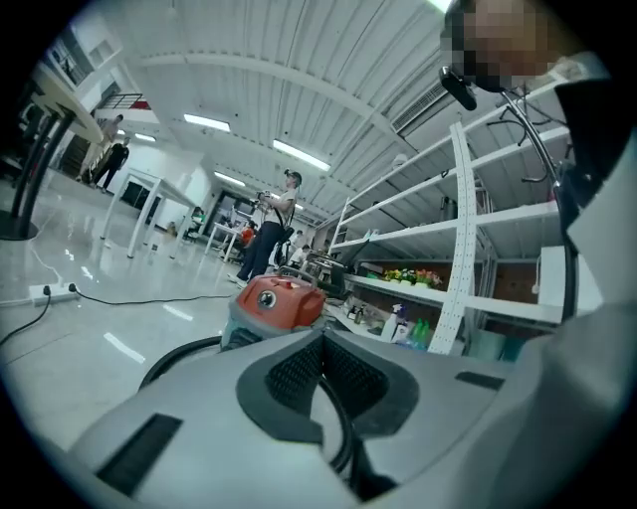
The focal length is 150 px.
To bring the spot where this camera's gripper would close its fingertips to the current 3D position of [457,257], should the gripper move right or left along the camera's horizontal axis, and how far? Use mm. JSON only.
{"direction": "right", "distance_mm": 709}

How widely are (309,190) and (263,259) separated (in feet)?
11.73

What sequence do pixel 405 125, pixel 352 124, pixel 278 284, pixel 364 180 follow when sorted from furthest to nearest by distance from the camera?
1. pixel 364 180
2. pixel 352 124
3. pixel 405 125
4. pixel 278 284

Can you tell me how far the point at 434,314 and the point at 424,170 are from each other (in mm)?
1474

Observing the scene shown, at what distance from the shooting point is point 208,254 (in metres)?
3.06

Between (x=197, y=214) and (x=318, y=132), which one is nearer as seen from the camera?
(x=318, y=132)

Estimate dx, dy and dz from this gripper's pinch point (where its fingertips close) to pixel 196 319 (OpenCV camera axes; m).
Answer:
(-0.717, 0.312, 0.567)

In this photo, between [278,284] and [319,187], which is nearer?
[278,284]

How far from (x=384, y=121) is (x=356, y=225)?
5.325ft

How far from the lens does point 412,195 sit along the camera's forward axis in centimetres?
118.8

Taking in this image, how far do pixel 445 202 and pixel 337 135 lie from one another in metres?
2.44

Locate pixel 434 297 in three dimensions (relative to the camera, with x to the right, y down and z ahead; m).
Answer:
(0.612, 0.226, 0.682)

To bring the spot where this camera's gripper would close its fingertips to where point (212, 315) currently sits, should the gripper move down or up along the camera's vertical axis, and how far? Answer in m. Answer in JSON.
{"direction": "down", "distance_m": 0.333}

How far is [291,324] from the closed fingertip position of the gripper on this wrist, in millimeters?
243

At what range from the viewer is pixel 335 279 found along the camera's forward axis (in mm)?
1412

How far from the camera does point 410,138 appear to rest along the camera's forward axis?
1.57 meters

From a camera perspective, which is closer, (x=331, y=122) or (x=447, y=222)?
(x=447, y=222)

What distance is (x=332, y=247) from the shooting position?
243.0cm

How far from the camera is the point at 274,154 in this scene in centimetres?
324.5

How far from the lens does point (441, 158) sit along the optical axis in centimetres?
105.5

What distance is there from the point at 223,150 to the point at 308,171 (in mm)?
2781

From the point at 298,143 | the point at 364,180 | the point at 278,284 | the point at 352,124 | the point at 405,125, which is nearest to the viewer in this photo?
the point at 278,284

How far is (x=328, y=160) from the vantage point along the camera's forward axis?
3.04 metres

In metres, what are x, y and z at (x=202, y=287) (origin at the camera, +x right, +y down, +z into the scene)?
(-1.085, 0.294, 1.158)

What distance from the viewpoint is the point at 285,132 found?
2.54 metres

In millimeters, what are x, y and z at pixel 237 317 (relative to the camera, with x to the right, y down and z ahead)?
(-197, 146, 314)

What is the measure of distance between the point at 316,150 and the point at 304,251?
2597 millimetres
